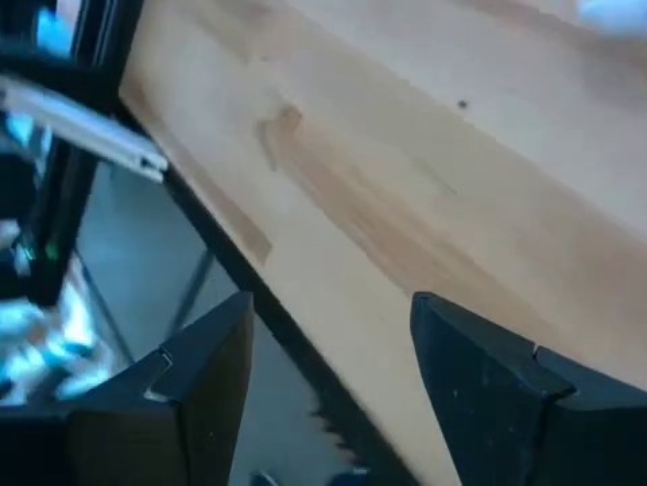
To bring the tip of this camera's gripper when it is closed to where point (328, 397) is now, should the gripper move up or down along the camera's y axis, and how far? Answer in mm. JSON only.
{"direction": "down", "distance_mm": 67}

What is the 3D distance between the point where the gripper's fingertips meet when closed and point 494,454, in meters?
0.05

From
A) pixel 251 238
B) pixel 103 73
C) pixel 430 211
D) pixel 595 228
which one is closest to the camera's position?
pixel 595 228

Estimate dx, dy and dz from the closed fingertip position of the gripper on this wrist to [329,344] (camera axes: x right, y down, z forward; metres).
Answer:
(-0.002, 0.037, 0.132)

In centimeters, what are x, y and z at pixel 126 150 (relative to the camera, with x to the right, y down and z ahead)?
(-15.1, -7.1, 32.6)

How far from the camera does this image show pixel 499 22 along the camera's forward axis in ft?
0.58

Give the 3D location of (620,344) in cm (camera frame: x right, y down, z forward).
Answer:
(10.3, 3.5, 15.6)

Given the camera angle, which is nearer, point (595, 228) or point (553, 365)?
point (553, 365)

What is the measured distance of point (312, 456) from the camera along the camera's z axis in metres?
0.26

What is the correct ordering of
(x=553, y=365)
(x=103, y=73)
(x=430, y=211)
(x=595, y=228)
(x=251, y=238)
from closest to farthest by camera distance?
(x=553, y=365) < (x=595, y=228) < (x=430, y=211) < (x=251, y=238) < (x=103, y=73)

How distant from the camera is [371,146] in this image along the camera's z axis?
0.716 ft

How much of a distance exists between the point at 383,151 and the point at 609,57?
0.09m

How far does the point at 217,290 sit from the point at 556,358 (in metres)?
0.26

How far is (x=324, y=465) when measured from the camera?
24.9cm

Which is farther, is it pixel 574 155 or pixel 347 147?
pixel 347 147

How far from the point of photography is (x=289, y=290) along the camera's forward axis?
0.26 m

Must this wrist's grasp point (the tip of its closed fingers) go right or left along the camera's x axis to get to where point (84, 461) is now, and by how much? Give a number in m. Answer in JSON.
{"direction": "left", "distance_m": 0.024}

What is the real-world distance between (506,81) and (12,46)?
33.5 centimetres

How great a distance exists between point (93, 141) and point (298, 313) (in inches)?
8.14

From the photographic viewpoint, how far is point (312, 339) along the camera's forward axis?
0.25 metres

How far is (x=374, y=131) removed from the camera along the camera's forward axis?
21.6 centimetres

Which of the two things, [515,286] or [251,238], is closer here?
[515,286]

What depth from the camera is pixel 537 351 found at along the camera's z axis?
7.6 centimetres

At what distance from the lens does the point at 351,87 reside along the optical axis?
22.4 cm

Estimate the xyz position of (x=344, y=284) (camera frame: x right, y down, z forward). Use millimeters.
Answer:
(11, 22, 233)

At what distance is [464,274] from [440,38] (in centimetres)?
10.3

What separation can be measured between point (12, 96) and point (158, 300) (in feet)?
0.61
